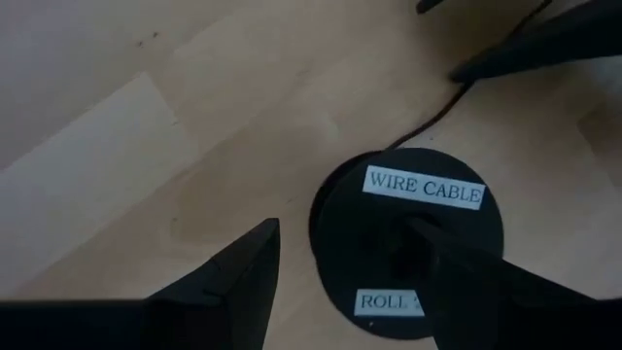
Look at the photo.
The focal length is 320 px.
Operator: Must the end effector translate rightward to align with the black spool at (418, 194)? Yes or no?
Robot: Yes.
